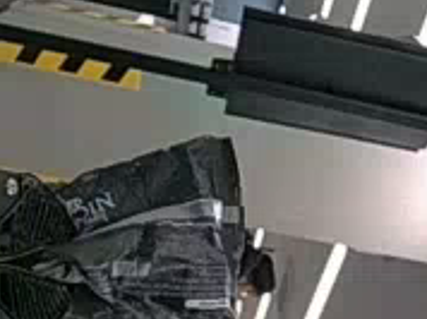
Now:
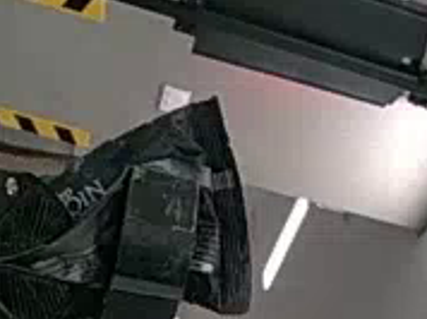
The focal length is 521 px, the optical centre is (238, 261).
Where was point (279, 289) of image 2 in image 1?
out of view
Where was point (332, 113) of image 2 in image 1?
[364, 163]
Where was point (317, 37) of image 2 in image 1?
[346, 91]
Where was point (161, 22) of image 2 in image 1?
[194, 89]
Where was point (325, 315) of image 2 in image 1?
out of view
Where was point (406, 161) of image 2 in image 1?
out of view
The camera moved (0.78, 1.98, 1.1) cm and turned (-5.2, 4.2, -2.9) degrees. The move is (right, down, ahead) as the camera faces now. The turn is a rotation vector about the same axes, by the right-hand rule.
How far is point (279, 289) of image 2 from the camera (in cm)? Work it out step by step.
Same point in image 1: out of view, so can't triangulate
Depth ≈ 490.2 cm
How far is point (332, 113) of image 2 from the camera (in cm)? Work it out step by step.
Same point in image 1: (364, 163)
Lens distortion: small
With the camera's turn undone = (364, 163) rotated by (5.2, -4.2, 2.9) degrees = (332, 121)
Disparity in y = 121 − 113 = 8 px, too small to triangulate
Depth ≈ 250.3 cm
